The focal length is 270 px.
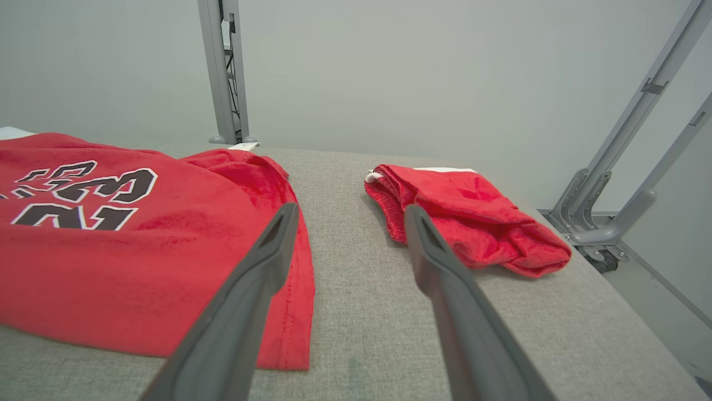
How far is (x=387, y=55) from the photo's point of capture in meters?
0.589

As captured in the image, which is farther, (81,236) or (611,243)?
(611,243)

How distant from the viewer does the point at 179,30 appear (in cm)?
51.5

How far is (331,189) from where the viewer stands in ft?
0.984

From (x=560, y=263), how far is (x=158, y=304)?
0.983 ft

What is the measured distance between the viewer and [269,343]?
0.155 m

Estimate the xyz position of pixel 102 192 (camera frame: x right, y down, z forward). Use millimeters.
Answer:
(-206, -3, 215)

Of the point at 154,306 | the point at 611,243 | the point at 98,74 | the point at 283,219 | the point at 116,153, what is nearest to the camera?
the point at 283,219

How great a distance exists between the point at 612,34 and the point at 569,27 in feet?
0.390

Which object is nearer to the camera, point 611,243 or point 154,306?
point 154,306

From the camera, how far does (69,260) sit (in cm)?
16.2

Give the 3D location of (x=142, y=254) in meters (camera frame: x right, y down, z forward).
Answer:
(-0.143, 0.039, 0.178)

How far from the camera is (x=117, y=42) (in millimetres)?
511

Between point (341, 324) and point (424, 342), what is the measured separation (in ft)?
0.177

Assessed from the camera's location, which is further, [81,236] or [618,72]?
[618,72]

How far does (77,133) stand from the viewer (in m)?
0.594

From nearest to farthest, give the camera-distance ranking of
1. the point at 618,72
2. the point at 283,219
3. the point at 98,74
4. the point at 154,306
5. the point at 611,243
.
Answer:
the point at 283,219 → the point at 154,306 → the point at 98,74 → the point at 618,72 → the point at 611,243

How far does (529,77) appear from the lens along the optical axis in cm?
64.0

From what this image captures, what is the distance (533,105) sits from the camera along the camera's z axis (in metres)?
0.680

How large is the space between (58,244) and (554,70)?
2.880 ft

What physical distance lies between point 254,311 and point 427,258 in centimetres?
5.0

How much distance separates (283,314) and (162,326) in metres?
0.067

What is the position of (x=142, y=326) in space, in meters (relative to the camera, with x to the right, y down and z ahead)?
(-0.119, 0.073, 0.147)
